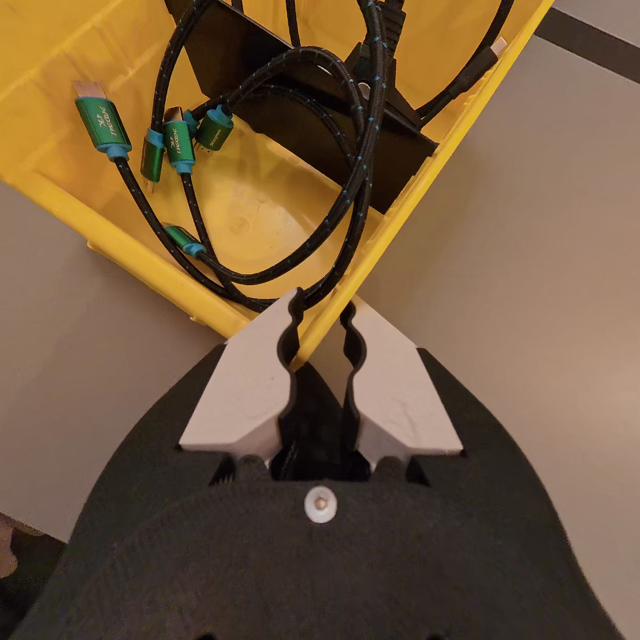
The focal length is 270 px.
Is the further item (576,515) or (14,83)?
(576,515)

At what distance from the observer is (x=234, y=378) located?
0.081 meters

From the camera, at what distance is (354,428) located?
72 millimetres

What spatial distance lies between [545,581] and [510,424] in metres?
0.201

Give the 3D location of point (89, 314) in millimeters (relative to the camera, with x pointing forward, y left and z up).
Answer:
(196, 169, 4)

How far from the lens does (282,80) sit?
17.0cm

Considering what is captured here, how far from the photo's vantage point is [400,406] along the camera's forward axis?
0.073 metres

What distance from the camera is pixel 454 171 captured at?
0.793 feet

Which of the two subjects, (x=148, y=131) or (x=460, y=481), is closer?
(x=460, y=481)

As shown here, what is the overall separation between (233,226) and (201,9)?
115 millimetres

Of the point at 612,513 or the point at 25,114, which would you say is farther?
the point at 612,513

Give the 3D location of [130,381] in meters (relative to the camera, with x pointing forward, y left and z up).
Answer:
(0.190, 0.134, -0.043)

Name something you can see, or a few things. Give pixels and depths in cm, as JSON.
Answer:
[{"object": "bin", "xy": [405, 207], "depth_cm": 11.9}, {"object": "black box", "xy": [400, 148], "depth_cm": 15.8}, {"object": "divider", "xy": [242, 52], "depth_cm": 16.7}]

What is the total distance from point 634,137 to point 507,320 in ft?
0.789

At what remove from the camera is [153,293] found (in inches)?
7.98

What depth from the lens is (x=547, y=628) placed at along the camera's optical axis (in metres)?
0.037

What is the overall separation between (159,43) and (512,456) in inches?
11.05

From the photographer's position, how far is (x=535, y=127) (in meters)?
0.257
